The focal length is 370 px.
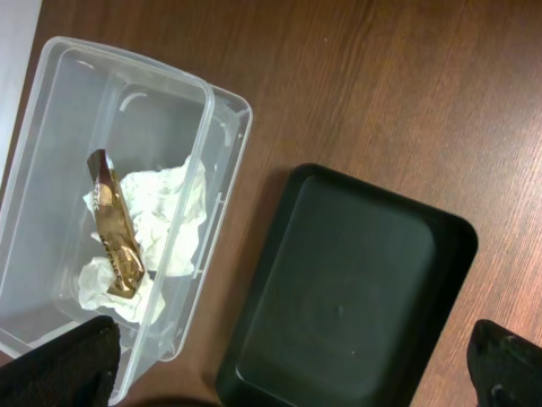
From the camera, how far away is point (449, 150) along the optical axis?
357 mm

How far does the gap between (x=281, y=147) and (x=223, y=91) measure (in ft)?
0.299

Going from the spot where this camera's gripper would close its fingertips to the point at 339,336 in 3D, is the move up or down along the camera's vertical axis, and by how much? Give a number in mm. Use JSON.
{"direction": "down", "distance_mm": 108}

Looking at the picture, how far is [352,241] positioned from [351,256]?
0.016 m

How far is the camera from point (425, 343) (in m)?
0.363

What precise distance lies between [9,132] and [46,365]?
1.798 feet

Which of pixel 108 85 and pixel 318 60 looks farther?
pixel 108 85

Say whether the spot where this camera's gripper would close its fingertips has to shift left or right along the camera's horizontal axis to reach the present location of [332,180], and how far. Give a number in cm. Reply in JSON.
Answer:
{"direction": "right", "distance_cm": 6.0}

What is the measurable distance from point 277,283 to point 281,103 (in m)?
0.198

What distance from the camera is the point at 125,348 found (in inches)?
17.05

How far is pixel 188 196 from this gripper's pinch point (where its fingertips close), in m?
0.254

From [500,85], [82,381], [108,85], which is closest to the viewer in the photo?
[82,381]

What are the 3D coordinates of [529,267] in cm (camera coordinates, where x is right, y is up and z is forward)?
(25.1, -6.2, 34.0)

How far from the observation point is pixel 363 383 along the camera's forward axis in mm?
385

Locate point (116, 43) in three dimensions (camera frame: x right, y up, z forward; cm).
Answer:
(-18.8, 19.6, 45.7)

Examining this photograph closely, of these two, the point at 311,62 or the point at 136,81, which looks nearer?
the point at 311,62

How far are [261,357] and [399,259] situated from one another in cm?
19.0

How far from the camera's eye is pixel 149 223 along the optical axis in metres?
0.421

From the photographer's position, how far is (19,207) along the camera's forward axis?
0.386 metres

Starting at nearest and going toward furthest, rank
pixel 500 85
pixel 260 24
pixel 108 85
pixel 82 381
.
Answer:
pixel 82 381, pixel 500 85, pixel 260 24, pixel 108 85

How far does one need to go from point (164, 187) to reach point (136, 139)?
78 millimetres

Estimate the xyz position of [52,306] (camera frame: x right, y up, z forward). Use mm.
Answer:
(-270, -128, 466)

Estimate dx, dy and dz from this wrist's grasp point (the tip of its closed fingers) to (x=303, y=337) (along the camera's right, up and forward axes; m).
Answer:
(0.031, -0.113, 0.307)

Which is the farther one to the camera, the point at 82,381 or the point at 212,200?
the point at 212,200

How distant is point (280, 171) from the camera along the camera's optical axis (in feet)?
1.332

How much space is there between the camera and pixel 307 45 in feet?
1.289

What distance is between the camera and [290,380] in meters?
0.408
